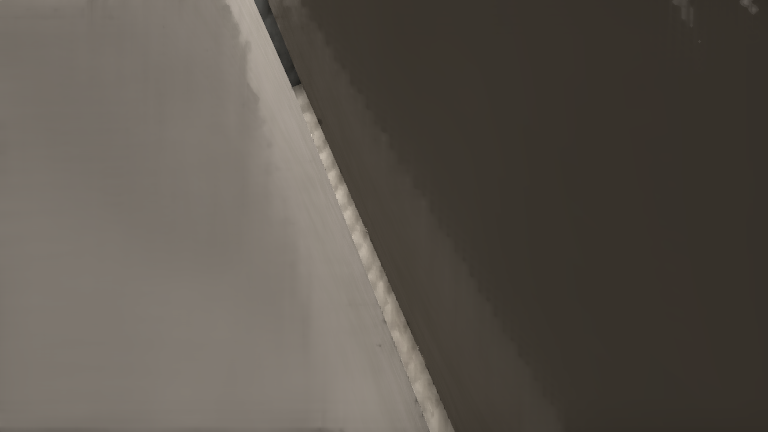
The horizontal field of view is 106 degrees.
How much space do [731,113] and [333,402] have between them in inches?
7.95

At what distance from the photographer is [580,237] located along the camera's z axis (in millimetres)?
67

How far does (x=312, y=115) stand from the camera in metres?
2.637

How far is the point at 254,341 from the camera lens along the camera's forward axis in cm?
11.4

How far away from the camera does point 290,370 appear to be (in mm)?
135

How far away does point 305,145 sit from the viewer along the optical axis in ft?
3.312

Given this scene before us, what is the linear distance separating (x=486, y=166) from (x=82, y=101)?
116mm

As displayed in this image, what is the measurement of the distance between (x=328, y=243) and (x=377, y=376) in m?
0.211

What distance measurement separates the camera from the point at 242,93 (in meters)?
0.296

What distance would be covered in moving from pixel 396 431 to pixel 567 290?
0.383 metres

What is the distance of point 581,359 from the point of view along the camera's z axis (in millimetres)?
87

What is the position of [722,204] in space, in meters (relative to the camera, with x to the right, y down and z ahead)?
(0.045, -0.002, 0.039)

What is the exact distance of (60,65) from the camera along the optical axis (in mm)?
75

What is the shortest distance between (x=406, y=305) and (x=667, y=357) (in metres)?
0.873

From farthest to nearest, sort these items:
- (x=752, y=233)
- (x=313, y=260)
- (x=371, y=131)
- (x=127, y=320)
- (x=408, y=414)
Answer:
(x=408, y=414), (x=313, y=260), (x=371, y=131), (x=127, y=320), (x=752, y=233)

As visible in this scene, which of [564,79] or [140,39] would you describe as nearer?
[564,79]

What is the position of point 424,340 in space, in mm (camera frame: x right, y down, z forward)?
(104, 319, 748)

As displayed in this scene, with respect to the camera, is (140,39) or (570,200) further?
(140,39)

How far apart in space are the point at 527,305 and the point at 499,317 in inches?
1.48

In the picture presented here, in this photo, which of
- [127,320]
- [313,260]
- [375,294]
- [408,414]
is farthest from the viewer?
[375,294]

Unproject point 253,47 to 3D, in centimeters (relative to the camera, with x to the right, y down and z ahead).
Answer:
(-27.8, -35.9, 62.2)

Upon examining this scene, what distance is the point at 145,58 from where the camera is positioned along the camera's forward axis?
123 mm

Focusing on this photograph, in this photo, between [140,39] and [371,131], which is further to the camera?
[371,131]
